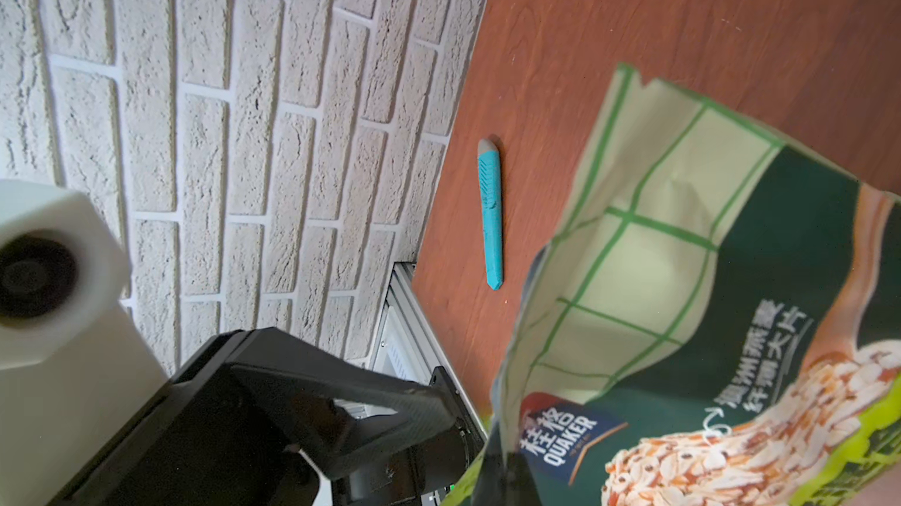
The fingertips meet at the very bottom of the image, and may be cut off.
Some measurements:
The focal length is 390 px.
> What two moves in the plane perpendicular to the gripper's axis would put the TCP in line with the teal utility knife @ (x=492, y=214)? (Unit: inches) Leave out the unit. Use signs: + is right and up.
[-0.9, -2.6]
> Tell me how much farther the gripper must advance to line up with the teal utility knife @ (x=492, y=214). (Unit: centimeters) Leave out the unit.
34.0
